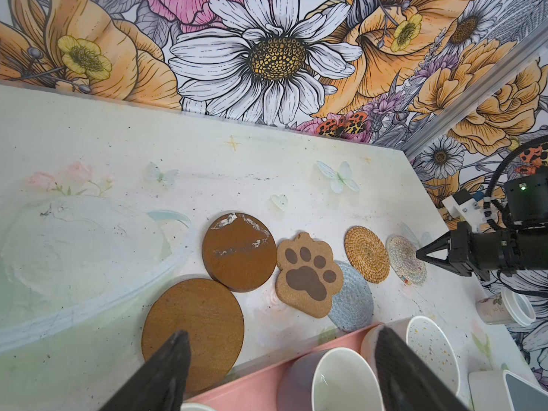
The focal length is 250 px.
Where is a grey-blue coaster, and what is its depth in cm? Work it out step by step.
Position in the image: (353, 304)
Endpoints: (348, 332), (356, 270)
Size in the image = sqrt((356 - 348)^2 + (332 - 270)^2) = 63 px
Actual size ≈ 9.9 cm
Depth = focal length * actual size / size in the image = 250 * 9.9 / 63 = 39.3 cm
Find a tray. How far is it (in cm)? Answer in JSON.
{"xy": [254, 385], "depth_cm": 28.9}
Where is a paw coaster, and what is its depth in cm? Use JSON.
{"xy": [309, 274], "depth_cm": 39.8}
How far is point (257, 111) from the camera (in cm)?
53.2
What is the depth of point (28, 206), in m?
0.279
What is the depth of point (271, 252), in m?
0.382
